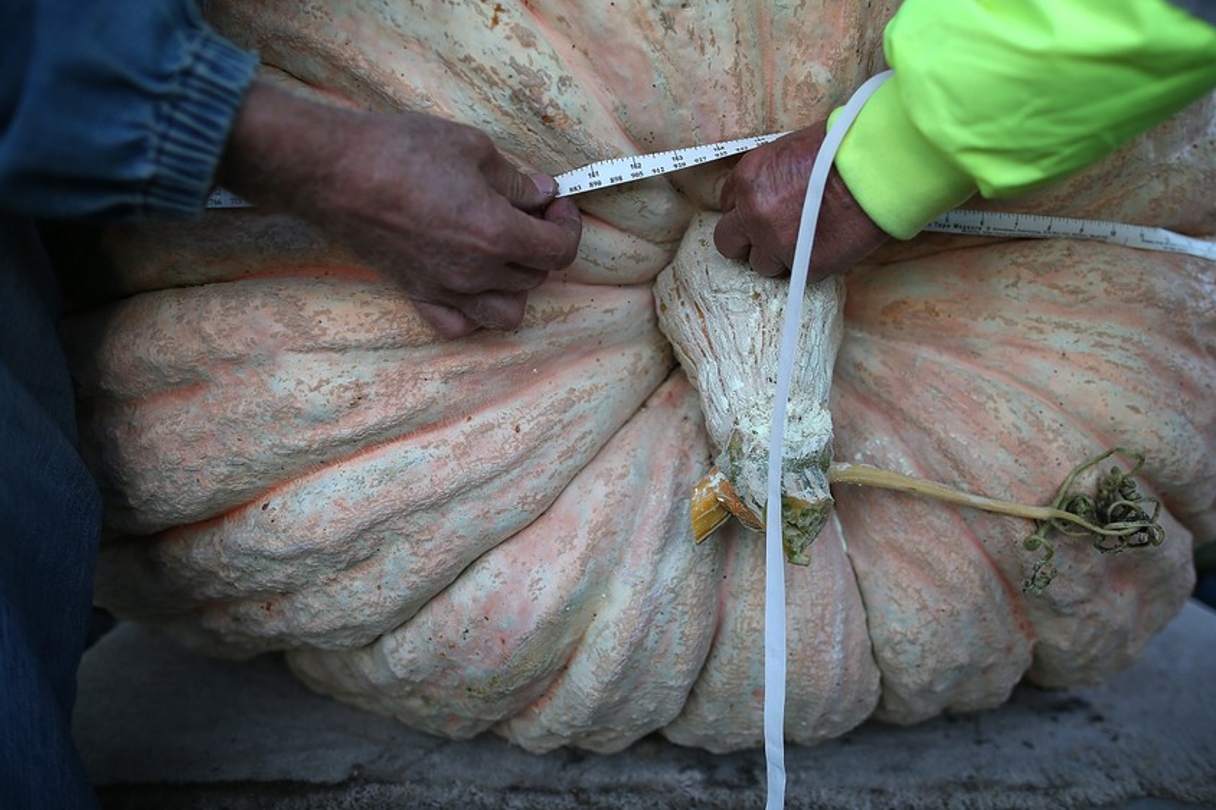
Prompt: If I drew a straight line from the surface at column 611, row 578 to the surface at column 944, row 593, how long would it be?
(A) 0.265 m
(B) 0.383 m
(C) 0.553 m
Response: (A)

Prompt: If I drew a straight line from the denim cuff at column 198, row 123 to the neon green cuff at column 896, row 167, how long would it be?
(A) 0.133 m
(B) 0.721 m
(C) 0.233 m
(D) 0.410 m
Response: (D)

Prompt: If I drew a straight line from the surface at column 687, row 448 to the surface at column 408, row 656, how long would it be?
(A) 0.160 m
(B) 0.263 m
Response: (B)

Prompt: Looking at this photo, is the surface at column 687, row 448 or the neon green cuff at column 896, row 167 farther from where the picture was taken?
(A) the surface at column 687, row 448
(B) the neon green cuff at column 896, row 167
Response: (A)

Prompt: Tell me the distance between the camera and the denim cuff at column 198, row 123.
(A) 0.265 m
(B) 0.415 m
(C) 0.651 m
(D) 1.022 m
Response: (C)

